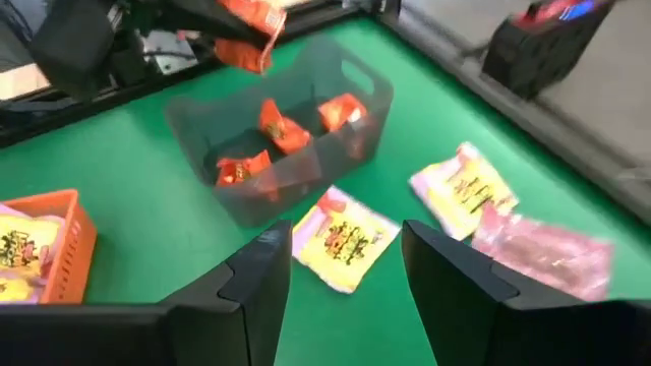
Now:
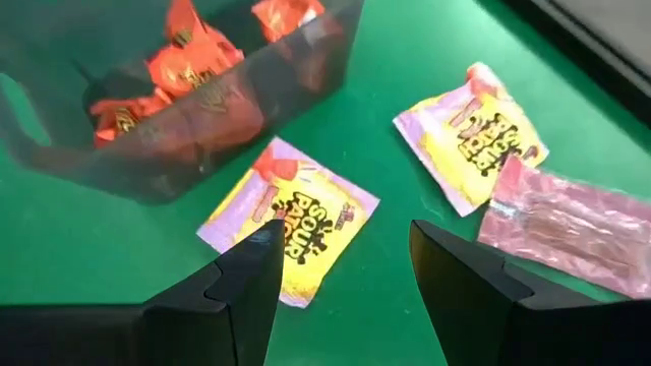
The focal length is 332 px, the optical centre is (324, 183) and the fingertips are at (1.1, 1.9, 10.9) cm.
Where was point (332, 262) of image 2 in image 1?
[369, 266]
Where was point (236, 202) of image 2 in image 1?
[305, 226]
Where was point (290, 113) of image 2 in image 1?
[340, 172]
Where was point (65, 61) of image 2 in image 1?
[201, 135]
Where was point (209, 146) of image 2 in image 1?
[291, 189]
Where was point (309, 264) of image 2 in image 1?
[353, 266]
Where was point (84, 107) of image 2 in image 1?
[206, 163]
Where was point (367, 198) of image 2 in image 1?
[392, 227]
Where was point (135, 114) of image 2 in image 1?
[245, 168]
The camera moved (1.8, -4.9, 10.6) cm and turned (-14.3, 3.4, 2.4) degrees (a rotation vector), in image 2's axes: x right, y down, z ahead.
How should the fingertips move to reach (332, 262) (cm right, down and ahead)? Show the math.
Match in image 1: (369, 266)
Lens distortion: small
With the camera's turn undone = (369, 266) rotated by (14.3, -3.4, -2.4) degrees = (350, 180)
Shift in y = 180 - 262 = -82 px
Pixels from centre = 180 - 183 = -3 px
Depth = (focal length * move down - pixels from centre * move ahead) / shift = (332 * (-4.9) - (-3) * 10.6) / (-82) = (-1626.8 - (-31.8)) / (-82) = -1595 / (-82) = 19.5 cm
Right of the camera = (x - centre x) * depth / focal length = (332 - 324) * 19.5 / 332 = 0.5 cm
Down from the camera = (y - centre y) * depth / focal length = (262 - 183) * 19.5 / 332 = 4.6 cm
From the fingertips = (right, down, depth) - fingertips = (0.5, 4.6, 19.5) - (1.1, 1.9, 10.9) = (-0.6, 2.7, 8.6) cm
Between the fingers? no
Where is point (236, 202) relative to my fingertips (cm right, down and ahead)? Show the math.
Match in image 1: (305, 226)
Lens distortion: small
With the camera's turn undone = (305, 226) rotated by (14.3, -3.4, -2.4) degrees = (285, 144)
Shift in y = 144 - 202 = -58 px
Pixels from centre = 144 - 183 = -39 px
Depth = (focal length * move down - pixels from centre * move ahead) / shift = (332 * (-4.9) - (-39) * 10.6) / (-58) = (-1626.8 - (-413.4)) / (-58) = -1213.4 / (-58) = 20.9 cm
Right of the camera = (x - centre x) * depth / focal length = (236 - 324) * 20.9 / 332 = -5.5 cm
Down from the camera = (y - centre y) * depth / focal length = (202 - 183) * 20.9 / 332 = 1.2 cm
From the fingertips = (right, down, depth) - fingertips = (-5.5, 1.2, 20.9) - (1.1, 1.9, 10.9) = (-6.6, -0.7, 10.0) cm
Between the fingers? no
